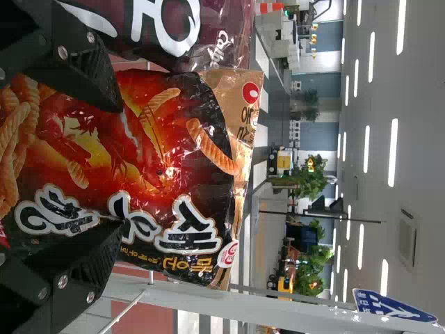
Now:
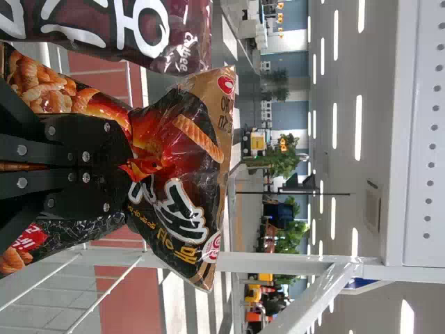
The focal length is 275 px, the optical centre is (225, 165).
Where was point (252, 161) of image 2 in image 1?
[278, 180]
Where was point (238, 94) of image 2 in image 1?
[267, 112]
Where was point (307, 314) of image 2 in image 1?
out of view
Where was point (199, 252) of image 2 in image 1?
moved
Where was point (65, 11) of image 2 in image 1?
out of view
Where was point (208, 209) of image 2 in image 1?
moved
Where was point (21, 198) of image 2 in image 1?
on the gripper
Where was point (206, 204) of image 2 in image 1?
moved
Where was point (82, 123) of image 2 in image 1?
moved
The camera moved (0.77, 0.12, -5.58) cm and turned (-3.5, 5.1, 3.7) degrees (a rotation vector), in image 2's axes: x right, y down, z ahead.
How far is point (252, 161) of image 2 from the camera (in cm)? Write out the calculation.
Match in image 1: (278, 180)
Lens distortion: small
Without the rotation = (278, 180) rotated by (3.5, -5.1, -3.7) degrees = (253, 160)
Disparity in x = 253 - 252 = 1 px, too small to triangulate
Depth ≈ 739.8 cm
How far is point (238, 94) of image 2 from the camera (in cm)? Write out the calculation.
Match in image 1: (267, 112)
Lens distortion: small
Without the rotation = (267, 112) rotated by (3.5, -5.1, -3.7) degrees = (239, 93)
Disparity in x = 239 - 238 = 1 px, too small to triangulate
Depth ≈ 656.4 cm
